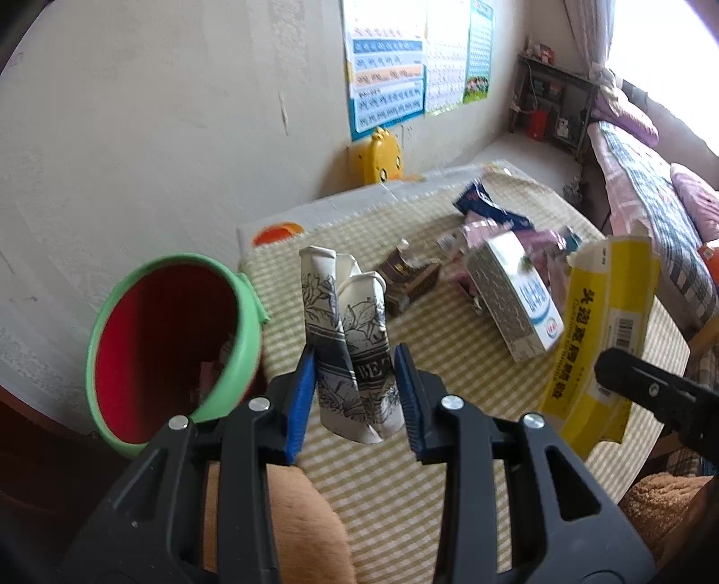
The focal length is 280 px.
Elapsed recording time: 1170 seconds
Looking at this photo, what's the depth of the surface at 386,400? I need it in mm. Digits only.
114

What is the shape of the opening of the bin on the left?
The opening of the bin is round.

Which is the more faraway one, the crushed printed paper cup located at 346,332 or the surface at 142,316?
surface at 142,316

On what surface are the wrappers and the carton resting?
They are resting on a table covered with a checked cloth.

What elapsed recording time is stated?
The stated elapsed recording time is 1170 seconds.

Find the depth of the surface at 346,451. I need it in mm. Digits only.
186

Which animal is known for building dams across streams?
The beaver

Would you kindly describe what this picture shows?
The picture shows black gripper jaws around a crumpled printed paper item above a cloth-covered table holding a carton and wrappers, with a bin to the left and a bed in the background.

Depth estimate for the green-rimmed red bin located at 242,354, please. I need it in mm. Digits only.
213

